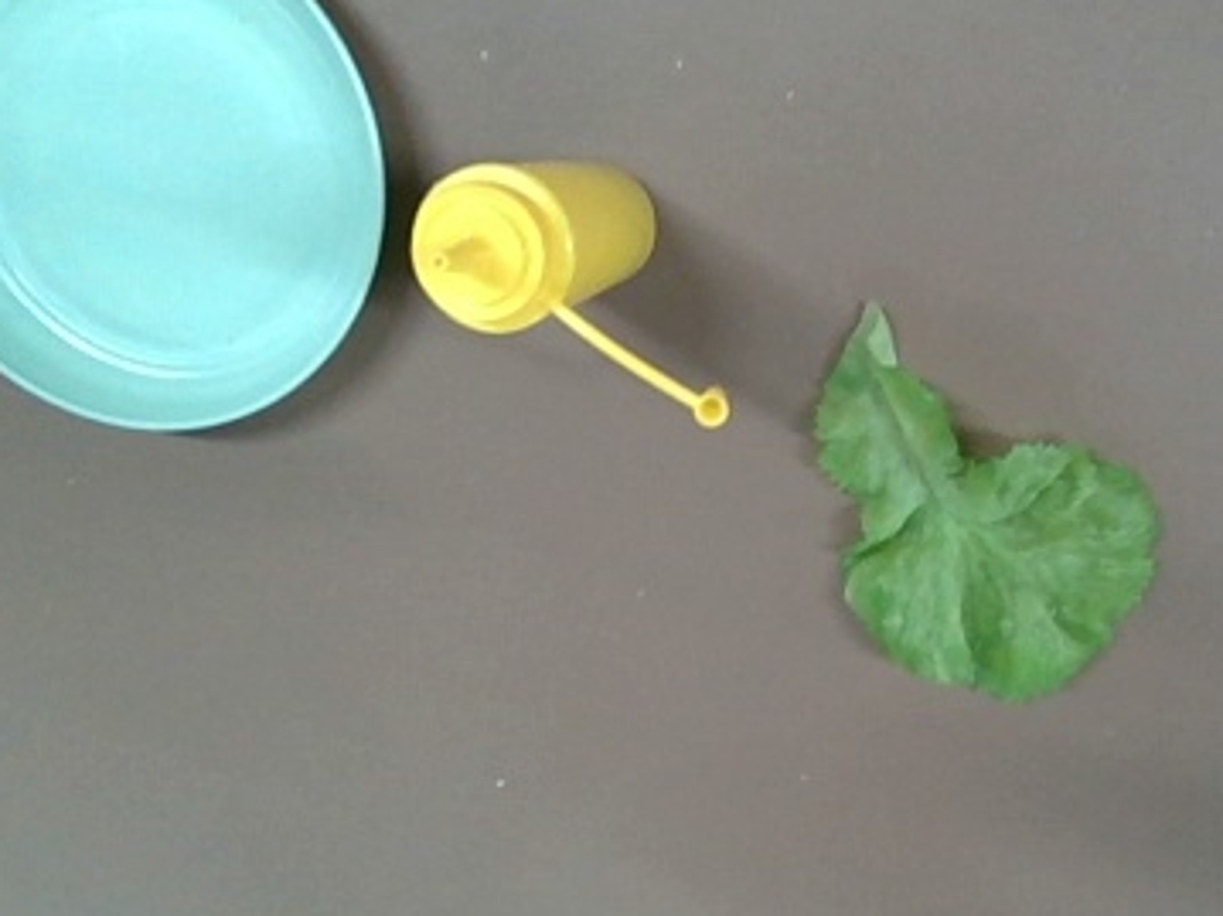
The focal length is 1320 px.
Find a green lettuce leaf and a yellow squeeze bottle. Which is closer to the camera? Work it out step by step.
Green lettuce leaf: at (993, 566), depth ≈ 52.7 cm
Yellow squeeze bottle: at (516, 240), depth ≈ 36.4 cm
Depths: 36.4 < 52.7
Answer: yellow squeeze bottle
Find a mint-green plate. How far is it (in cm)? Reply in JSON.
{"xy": [124, 124], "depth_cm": 50.8}
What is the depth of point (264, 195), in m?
0.511
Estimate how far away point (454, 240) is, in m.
0.364
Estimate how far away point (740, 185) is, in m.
0.503
